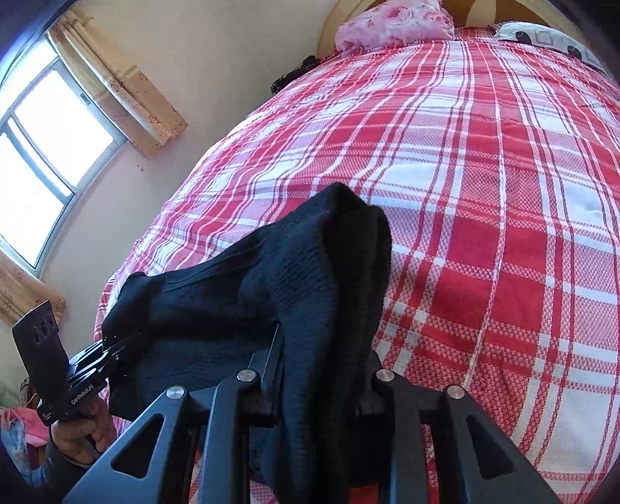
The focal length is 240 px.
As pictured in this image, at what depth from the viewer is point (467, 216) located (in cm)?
13.7

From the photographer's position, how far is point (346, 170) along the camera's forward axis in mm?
217

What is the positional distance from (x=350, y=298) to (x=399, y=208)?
0.110m

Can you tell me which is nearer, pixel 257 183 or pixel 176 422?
pixel 176 422

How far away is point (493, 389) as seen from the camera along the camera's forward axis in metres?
0.080

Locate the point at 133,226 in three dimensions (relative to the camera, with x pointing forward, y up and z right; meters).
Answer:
(1.067, 0.232, -1.020)

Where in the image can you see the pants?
(217,310)

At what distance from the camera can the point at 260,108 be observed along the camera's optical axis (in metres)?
0.663

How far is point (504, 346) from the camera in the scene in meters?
0.088

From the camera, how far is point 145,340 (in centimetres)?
18.5

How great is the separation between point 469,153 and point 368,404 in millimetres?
214

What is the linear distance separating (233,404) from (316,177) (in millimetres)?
214

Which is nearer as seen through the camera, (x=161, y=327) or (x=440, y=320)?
(x=440, y=320)

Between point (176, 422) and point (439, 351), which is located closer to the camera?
point (176, 422)

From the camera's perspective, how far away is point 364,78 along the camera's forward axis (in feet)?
1.379

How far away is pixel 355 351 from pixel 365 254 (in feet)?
0.122

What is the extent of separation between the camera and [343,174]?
0.692 ft

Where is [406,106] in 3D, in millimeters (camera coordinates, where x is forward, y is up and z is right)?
(243, 210, 122)
